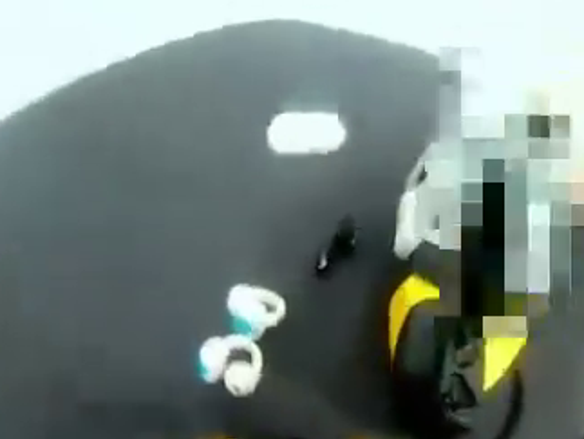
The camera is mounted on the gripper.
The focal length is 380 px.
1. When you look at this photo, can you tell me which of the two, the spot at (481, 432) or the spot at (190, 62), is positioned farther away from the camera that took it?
The more distant is the spot at (190, 62).
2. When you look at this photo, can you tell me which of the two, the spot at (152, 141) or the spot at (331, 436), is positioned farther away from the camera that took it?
The more distant is the spot at (152, 141).
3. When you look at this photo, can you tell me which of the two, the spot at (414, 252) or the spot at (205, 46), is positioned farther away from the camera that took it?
The more distant is the spot at (205, 46).
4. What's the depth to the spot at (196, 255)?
Looks like 8.6 in.
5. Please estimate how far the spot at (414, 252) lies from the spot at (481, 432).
Around 3.6 in.
